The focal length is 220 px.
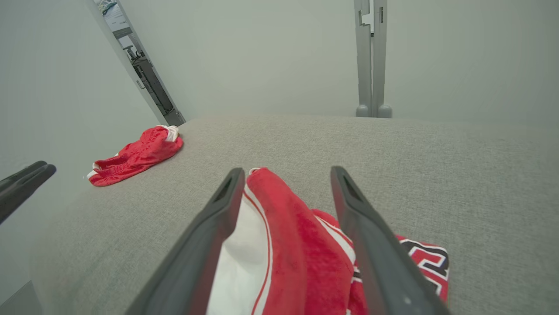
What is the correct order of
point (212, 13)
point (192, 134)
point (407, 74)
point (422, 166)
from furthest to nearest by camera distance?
point (212, 13), point (407, 74), point (192, 134), point (422, 166)

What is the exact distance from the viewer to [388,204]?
22.4cm

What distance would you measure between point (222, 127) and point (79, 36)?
25.95 inches

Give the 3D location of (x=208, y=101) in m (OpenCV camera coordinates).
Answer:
(-0.343, -0.268, 1.042)

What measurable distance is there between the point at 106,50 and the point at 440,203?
1052 mm

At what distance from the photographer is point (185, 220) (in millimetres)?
286

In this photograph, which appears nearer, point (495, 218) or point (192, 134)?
point (495, 218)

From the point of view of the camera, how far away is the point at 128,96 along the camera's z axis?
837 mm

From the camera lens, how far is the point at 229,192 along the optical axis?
0.09 m

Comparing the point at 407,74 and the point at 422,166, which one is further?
the point at 407,74

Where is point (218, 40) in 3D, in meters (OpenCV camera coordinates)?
(-0.229, -0.435, 0.804)

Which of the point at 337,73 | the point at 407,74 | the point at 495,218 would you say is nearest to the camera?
the point at 495,218

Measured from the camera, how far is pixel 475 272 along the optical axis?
158 millimetres

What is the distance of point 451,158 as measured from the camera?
0.25 m

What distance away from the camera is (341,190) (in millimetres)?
92

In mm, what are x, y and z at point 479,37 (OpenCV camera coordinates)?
(449, -268, 461)

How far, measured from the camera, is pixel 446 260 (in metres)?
0.15

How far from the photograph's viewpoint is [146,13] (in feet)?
2.89

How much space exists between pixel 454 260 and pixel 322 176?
0.499 feet

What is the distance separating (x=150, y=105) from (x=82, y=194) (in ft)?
1.85

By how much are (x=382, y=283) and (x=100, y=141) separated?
1.01m

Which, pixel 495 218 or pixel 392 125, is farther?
pixel 392 125

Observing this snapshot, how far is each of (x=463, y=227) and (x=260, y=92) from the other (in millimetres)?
785
